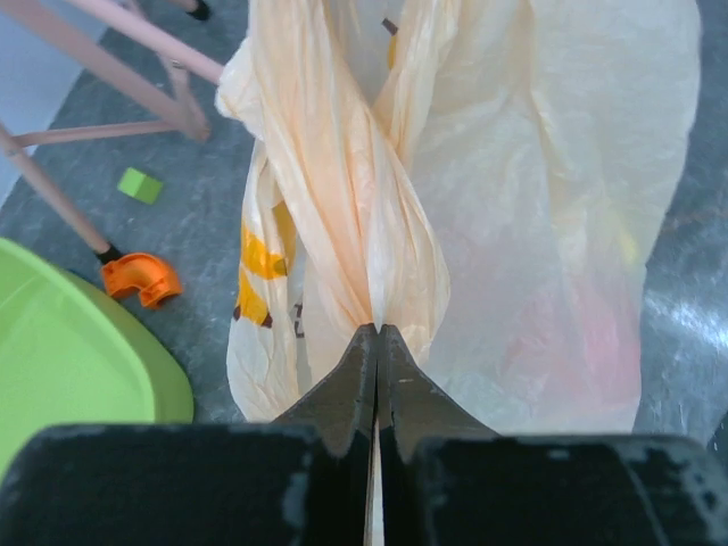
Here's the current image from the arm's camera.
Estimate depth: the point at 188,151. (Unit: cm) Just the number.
49.4
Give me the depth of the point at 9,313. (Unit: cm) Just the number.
49.3
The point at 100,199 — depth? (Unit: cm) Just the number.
52.6
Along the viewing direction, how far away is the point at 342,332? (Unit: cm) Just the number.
15.1
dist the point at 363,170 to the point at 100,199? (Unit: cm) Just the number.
47.8
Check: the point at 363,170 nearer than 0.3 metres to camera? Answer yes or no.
yes
